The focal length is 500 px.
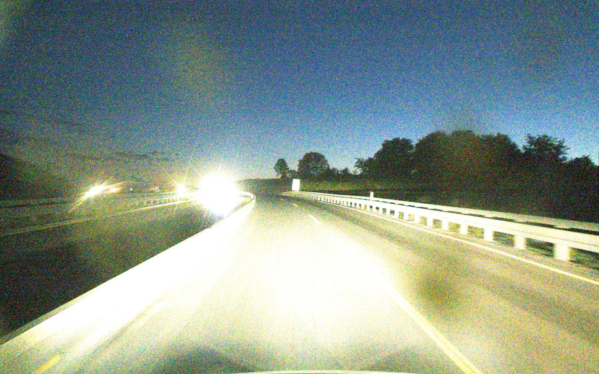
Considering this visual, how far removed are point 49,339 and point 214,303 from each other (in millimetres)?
3147

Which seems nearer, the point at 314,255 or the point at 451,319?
the point at 451,319

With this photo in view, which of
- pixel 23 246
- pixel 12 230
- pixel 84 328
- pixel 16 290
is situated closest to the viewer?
pixel 84 328

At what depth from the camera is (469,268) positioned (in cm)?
992

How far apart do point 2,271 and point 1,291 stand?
1898mm

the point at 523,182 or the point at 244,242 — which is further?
the point at 523,182

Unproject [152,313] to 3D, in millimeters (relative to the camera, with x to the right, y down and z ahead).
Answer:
(-1807, 1475, 6003)

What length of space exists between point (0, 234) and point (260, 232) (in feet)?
25.4

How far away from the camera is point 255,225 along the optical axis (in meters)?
19.7

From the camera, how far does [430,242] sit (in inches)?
575

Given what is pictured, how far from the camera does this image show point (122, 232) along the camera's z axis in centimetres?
1644

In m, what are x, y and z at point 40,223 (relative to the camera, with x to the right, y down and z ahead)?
(-9.74, 1.40, 18.56)

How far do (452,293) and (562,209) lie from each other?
48.2 meters

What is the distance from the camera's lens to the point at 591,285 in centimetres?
828

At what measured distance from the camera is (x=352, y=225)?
68.6 ft

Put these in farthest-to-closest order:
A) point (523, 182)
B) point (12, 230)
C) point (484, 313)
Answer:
point (523, 182), point (12, 230), point (484, 313)

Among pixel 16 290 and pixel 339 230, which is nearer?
pixel 16 290

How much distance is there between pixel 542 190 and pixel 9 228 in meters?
49.1

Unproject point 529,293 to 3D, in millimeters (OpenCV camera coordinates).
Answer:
(3409, 1576, 7625)

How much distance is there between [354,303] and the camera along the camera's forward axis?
262 inches

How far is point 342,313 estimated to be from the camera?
618 centimetres

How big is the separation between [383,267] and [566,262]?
13.7 feet

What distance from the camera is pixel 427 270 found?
9.63 meters
